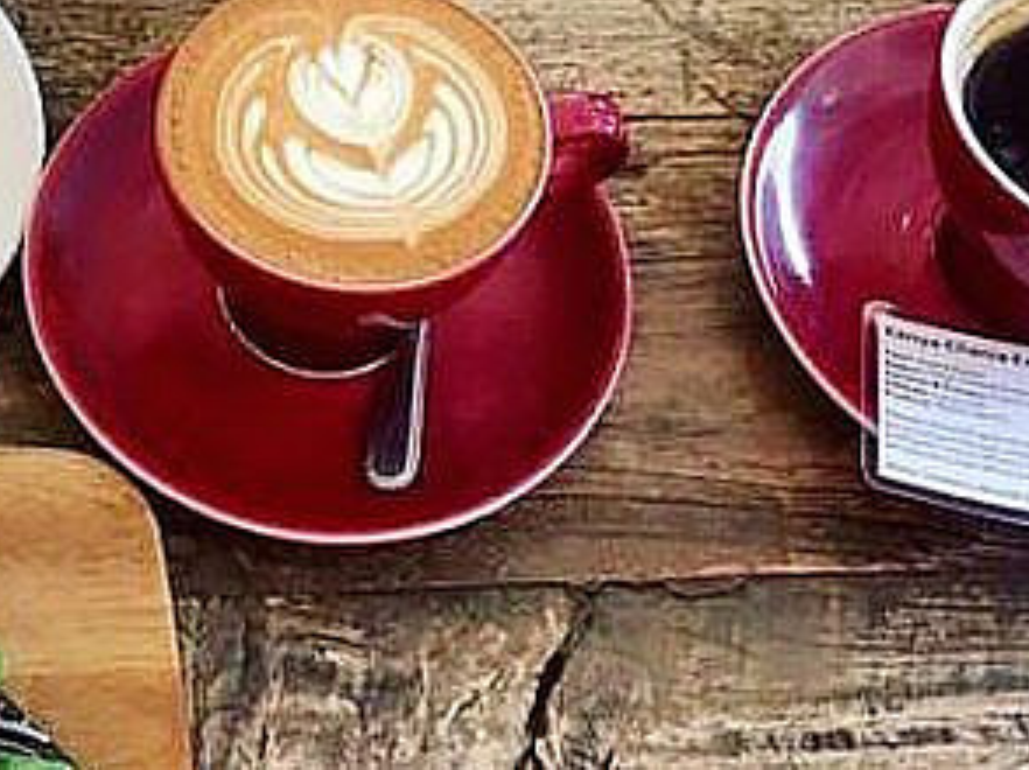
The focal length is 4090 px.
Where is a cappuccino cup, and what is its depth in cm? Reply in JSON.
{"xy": [362, 159], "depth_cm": 100.8}
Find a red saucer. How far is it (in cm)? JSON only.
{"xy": [890, 236], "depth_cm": 107.5}
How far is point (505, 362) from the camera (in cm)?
105.1
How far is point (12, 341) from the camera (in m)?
1.066
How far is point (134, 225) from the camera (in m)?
1.076
